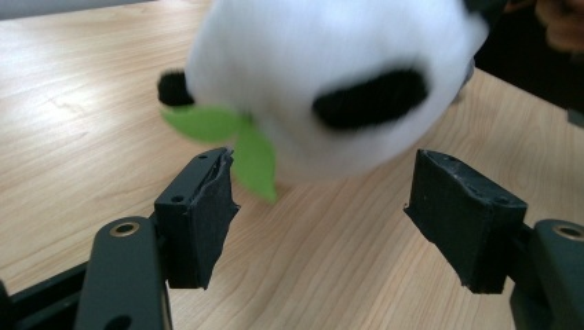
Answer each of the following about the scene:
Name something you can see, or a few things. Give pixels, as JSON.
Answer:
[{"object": "green leaf", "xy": [237, 138]}]

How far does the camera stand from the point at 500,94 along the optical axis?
42.0 cm

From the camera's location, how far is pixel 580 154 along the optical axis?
1.145 ft

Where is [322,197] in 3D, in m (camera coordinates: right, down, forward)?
(0.022, 0.023, 0.218)

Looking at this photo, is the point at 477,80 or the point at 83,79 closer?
the point at 83,79

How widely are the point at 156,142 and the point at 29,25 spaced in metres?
0.206

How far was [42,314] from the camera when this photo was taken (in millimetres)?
55

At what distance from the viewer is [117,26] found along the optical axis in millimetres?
323

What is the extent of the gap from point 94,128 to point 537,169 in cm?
40.9

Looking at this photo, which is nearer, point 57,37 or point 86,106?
point 86,106

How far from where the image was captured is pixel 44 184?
17.9cm

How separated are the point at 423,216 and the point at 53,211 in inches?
7.59

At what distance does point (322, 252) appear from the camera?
0.614 ft

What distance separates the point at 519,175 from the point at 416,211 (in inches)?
10.47

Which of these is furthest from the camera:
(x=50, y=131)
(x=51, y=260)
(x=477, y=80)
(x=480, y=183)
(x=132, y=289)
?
(x=477, y=80)

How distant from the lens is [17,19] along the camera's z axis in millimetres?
290

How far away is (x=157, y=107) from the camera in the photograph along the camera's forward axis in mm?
247

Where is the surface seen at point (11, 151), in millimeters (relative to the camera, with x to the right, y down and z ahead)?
(-179, -9, 189)
